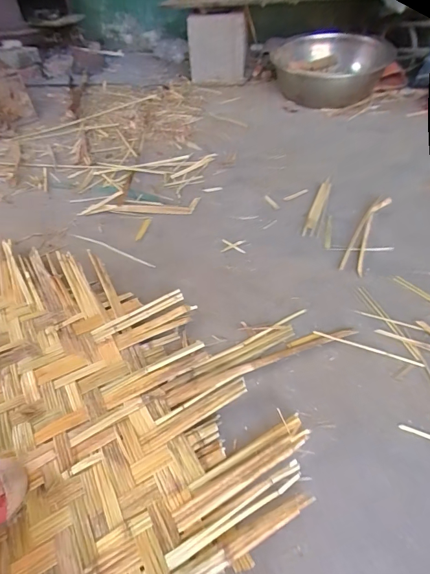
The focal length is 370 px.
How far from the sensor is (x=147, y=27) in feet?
5.272

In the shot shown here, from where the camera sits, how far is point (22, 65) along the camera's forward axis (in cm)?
147.5

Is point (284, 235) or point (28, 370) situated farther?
point (284, 235)

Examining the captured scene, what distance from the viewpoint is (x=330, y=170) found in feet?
2.863

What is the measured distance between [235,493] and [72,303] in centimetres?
40.7

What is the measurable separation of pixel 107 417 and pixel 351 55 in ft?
4.025

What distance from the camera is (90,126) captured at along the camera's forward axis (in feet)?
3.800

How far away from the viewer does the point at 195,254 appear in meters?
0.727

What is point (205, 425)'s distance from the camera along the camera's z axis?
48.5cm

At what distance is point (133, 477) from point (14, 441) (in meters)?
0.174

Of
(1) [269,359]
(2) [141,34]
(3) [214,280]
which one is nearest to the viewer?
(1) [269,359]

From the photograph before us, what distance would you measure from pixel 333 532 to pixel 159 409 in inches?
9.86

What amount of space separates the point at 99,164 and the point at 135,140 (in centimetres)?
15.4

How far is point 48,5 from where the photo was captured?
1518 mm

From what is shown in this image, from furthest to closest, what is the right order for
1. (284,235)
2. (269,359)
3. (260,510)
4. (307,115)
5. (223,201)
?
(307,115), (223,201), (284,235), (269,359), (260,510)

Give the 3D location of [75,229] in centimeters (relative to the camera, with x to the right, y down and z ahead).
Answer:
(-31.0, -12.9, 82.0)

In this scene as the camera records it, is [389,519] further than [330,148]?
No

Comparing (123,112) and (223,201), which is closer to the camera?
(223,201)

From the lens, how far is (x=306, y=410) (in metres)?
0.499

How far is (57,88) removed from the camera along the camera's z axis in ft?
4.700

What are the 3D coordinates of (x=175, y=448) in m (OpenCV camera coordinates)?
(-0.050, 0.203, 0.464)

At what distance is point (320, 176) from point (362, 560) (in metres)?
0.726

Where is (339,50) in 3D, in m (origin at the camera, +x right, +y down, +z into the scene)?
(0.383, -0.731, 1.141)
